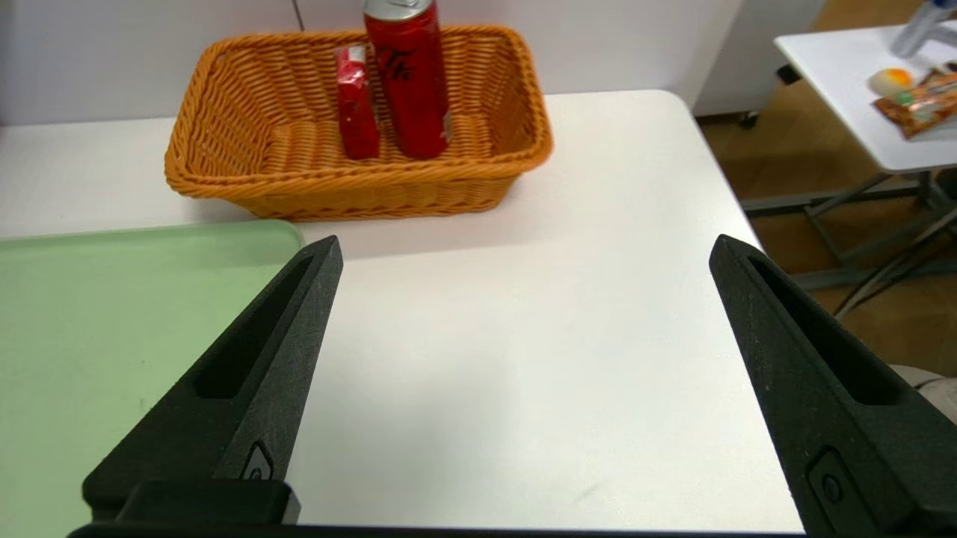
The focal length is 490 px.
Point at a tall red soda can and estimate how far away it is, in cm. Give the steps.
Location: (407, 75)
Edges: (381, 81), (444, 72)
Size in the image = √((444 - 381)² + (81 - 72)²) = 64 px
Actual size ≈ 5.5 cm
Distance from the camera = focal length × actual size / size in the image = 490 × 5.5 / 64 = 42.1 cm
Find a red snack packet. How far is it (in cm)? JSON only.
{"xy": [355, 101], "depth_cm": 42.0}
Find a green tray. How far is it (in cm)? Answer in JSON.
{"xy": [90, 299], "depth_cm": 39.6}
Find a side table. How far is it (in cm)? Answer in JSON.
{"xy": [845, 97], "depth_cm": 102.4}
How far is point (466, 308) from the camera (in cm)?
40.2
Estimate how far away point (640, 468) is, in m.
0.33
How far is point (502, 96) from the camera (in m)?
0.49
